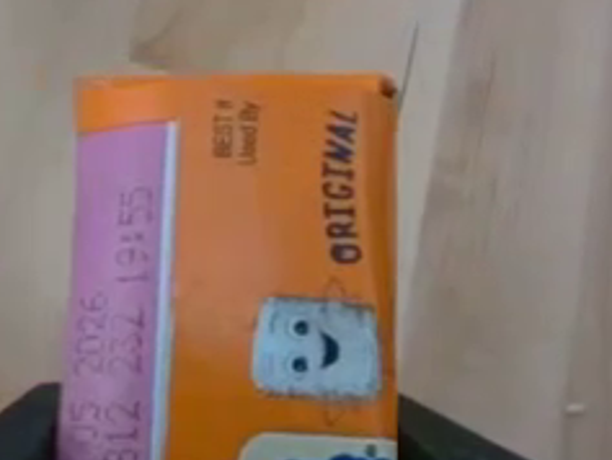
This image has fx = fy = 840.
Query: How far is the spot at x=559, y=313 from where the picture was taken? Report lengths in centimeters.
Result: 23.8 cm
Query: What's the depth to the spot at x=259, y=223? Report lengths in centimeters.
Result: 9.2 cm
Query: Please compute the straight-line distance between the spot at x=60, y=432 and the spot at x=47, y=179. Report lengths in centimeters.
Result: 14.0 cm
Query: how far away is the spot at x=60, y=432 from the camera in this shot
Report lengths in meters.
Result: 0.089 m
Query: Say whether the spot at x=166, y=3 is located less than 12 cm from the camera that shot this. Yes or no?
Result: no
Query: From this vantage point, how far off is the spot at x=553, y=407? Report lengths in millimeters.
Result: 230 mm
